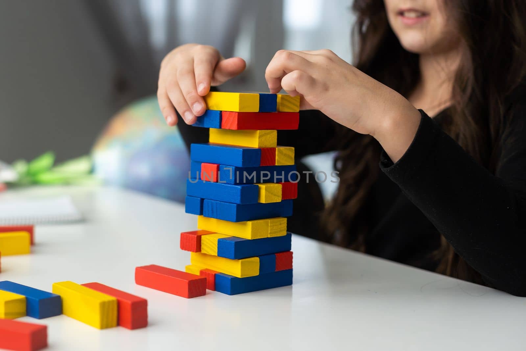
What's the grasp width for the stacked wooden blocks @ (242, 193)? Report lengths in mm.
81 mm

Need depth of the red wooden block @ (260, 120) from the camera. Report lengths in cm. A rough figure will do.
64 cm

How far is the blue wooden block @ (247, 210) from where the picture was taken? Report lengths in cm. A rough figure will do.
63 cm

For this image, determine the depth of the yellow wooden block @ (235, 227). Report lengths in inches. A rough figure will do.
25 in

